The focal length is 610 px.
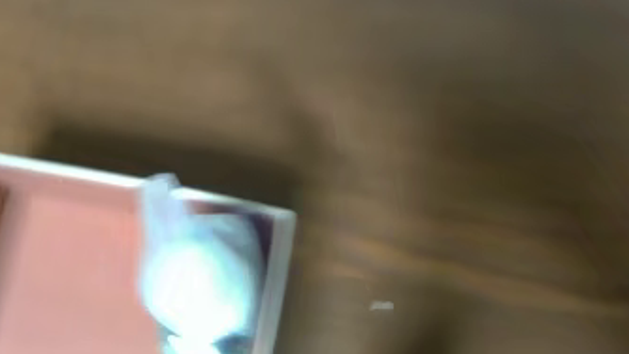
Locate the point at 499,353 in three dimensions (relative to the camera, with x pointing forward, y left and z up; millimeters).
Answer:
(370, -103, -101)

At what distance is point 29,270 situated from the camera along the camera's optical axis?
0.364 m

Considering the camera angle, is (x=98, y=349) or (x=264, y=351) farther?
(x=98, y=349)

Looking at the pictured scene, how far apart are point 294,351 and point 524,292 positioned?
13.8 cm

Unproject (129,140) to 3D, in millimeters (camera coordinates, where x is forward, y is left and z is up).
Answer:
(392, 123, 25)

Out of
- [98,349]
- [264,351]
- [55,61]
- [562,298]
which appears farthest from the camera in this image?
[55,61]

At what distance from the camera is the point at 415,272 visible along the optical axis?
1.245 feet

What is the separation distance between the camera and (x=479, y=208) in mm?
392

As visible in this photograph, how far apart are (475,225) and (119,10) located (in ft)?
0.905

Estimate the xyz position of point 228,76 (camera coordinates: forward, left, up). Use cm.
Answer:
(40.7, 5.8, 6.7)

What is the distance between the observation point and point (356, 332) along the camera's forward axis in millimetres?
368

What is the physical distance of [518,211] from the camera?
0.392m

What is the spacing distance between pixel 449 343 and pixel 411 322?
0.024m

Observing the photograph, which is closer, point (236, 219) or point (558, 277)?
point (236, 219)

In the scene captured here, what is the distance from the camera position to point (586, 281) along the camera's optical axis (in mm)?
383

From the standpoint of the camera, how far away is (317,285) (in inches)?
14.73

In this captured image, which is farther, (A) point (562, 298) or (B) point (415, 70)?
(B) point (415, 70)

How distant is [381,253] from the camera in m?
0.381

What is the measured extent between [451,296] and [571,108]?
142mm

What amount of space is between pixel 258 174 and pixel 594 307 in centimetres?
20.9

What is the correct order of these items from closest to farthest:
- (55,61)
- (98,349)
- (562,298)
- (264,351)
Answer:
(264,351) < (98,349) < (562,298) < (55,61)

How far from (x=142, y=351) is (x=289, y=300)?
0.094 meters

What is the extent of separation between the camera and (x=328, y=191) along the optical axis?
0.390 metres
